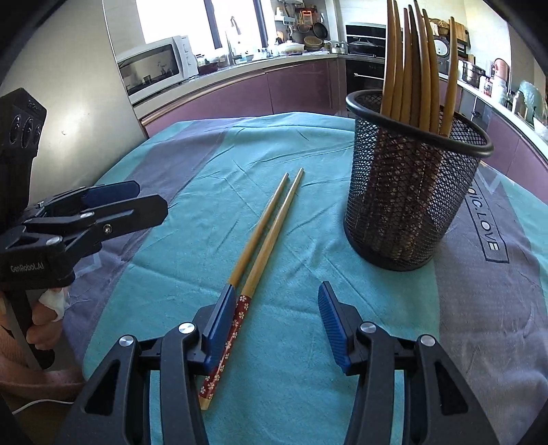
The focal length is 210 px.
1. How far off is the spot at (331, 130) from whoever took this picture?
Approximately 24.6 cm
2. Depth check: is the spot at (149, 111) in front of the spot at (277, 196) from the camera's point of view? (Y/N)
N
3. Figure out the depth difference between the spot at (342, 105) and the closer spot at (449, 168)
Approximately 188.9 cm
